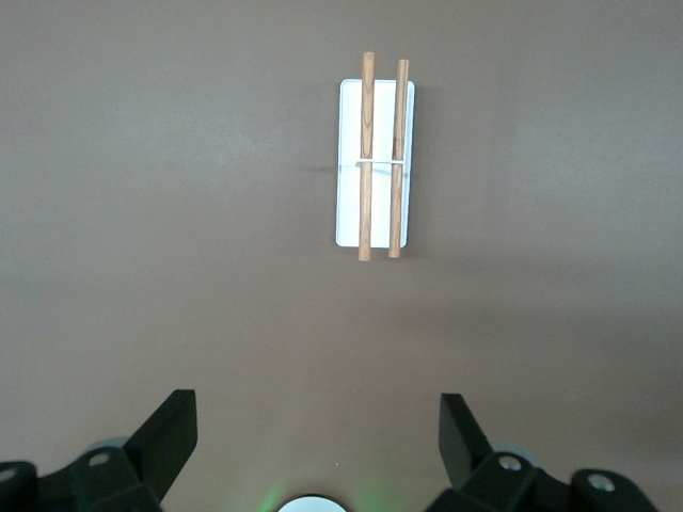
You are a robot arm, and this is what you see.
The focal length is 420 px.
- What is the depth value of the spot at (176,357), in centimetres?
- 67.0 cm
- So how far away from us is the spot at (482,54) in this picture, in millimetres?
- 583 mm
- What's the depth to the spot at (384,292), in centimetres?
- 64.4 cm
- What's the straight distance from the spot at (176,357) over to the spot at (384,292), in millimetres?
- 354 mm
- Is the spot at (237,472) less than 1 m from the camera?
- Yes
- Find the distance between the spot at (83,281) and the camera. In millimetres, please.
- 652 mm
